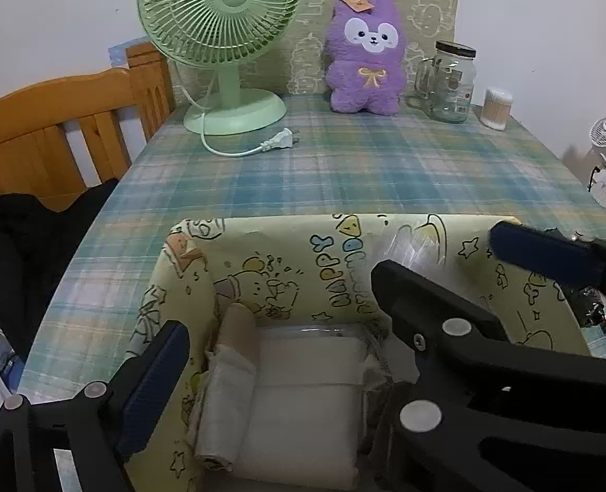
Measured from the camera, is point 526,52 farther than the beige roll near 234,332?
yes
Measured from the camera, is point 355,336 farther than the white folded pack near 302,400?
yes
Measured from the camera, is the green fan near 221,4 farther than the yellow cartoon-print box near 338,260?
yes
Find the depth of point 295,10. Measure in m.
I'd say 0.353 metres.
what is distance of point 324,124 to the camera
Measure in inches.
Close to 18.4 inches.
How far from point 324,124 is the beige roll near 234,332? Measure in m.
Straight line: 0.384 metres.
